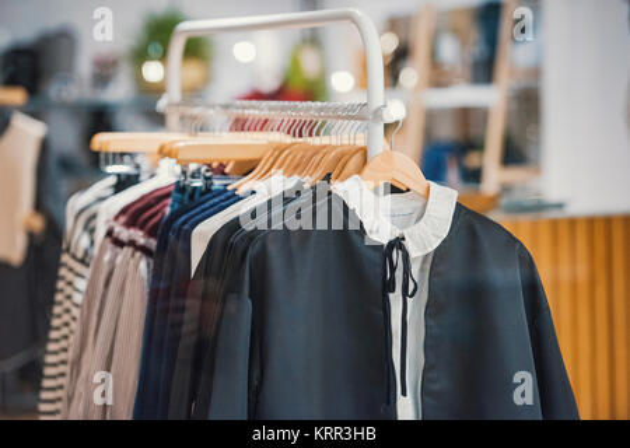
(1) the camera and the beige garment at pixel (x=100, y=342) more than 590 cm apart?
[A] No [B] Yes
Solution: [A] No
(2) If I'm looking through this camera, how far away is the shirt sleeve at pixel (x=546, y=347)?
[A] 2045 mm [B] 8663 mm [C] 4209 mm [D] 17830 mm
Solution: [A] 2045 mm
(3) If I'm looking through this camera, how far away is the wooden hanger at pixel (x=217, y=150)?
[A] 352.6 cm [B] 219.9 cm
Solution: [B] 219.9 cm
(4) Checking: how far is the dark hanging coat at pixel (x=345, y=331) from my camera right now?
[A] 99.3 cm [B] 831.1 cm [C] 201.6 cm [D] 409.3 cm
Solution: [C] 201.6 cm
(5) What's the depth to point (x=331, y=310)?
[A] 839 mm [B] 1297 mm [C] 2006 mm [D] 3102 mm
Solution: [C] 2006 mm
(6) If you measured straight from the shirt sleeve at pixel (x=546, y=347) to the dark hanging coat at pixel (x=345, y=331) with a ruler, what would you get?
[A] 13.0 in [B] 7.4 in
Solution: [A] 13.0 in
